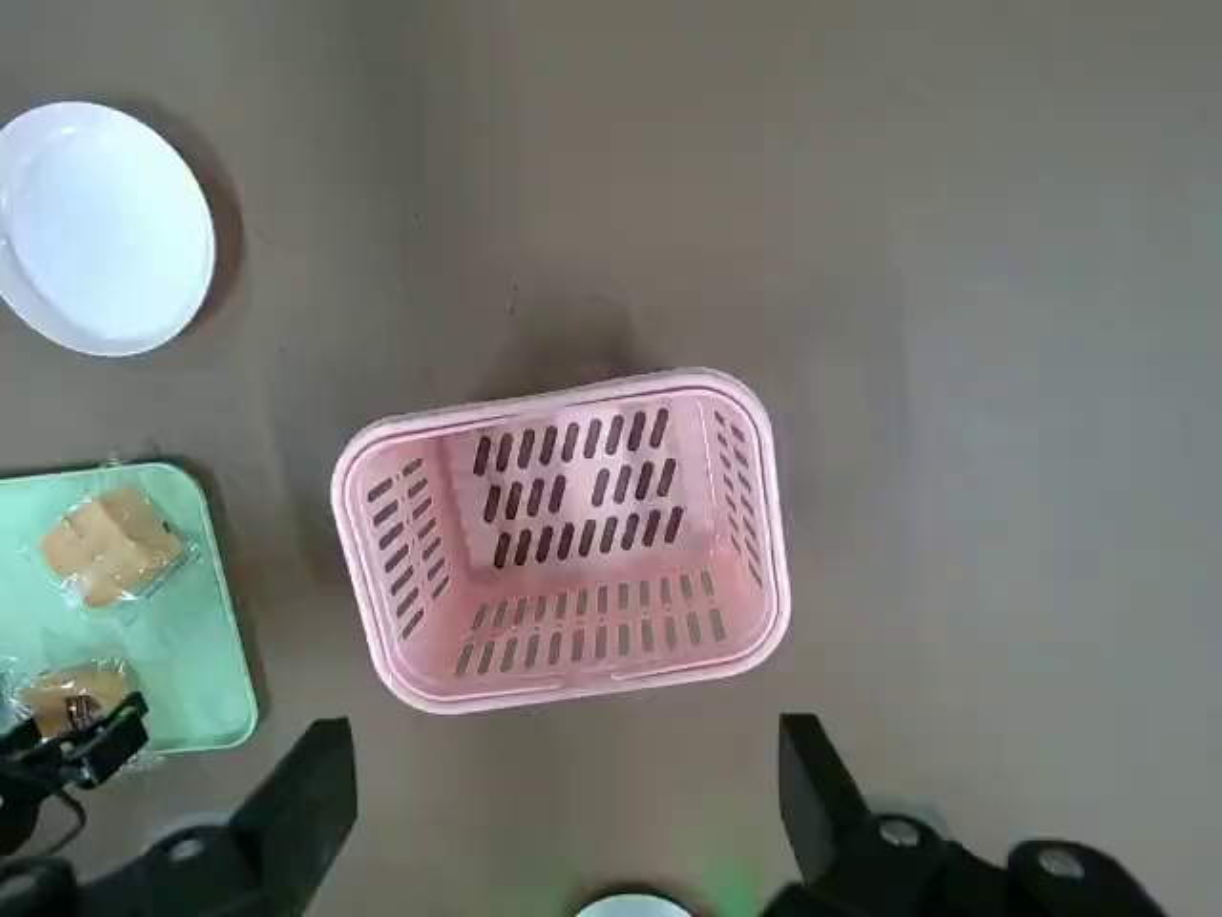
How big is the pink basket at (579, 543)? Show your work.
True size ≈ 27.3 cm
Opposite edges: (352, 577), (778, 512)
Size in pixels = sqrt((778 - 352)^2 + (577 - 512)^2) = 431 px
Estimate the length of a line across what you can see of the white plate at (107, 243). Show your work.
True size ≈ 18.4 cm
Opposite edges: (107, 107), (107, 354)
Size in pixels = 354 - 107 = 247 px
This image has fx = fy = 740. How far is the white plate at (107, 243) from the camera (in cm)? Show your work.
Depth = focal length * true size / size in pixels = 740 * 18.4 / 247 = 55.1 cm
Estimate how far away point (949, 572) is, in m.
0.618
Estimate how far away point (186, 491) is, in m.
0.618
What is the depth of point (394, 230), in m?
0.568
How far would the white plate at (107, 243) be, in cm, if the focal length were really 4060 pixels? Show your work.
Depth = focal length * true size / size in pixels = 4060 * 18.4 / 247 = 302.4 cm
